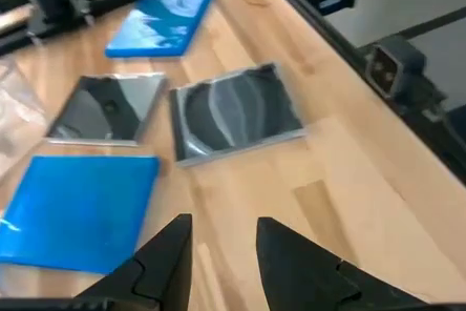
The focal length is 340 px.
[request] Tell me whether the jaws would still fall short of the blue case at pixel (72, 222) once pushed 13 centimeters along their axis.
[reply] yep
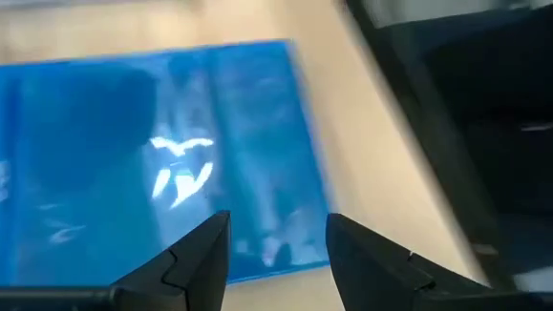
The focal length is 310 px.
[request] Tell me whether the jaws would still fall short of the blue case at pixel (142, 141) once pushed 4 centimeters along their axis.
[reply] yep
